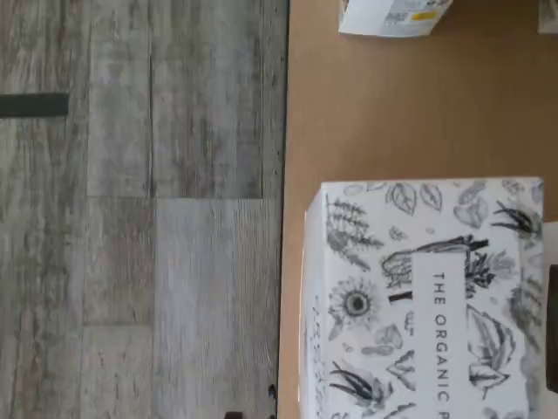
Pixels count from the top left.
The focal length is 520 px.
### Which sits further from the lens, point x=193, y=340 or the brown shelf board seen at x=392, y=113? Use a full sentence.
From the camera's viewpoint, the farther of the brown shelf board seen at x=392, y=113 and point x=193, y=340 is point x=193, y=340.

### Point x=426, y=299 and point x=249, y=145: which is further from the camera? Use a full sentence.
Between point x=249, y=145 and point x=426, y=299, the one that lies farther from the camera is point x=249, y=145.

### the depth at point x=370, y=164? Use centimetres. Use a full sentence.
The estimated depth of point x=370, y=164 from the camera is 34 centimetres.

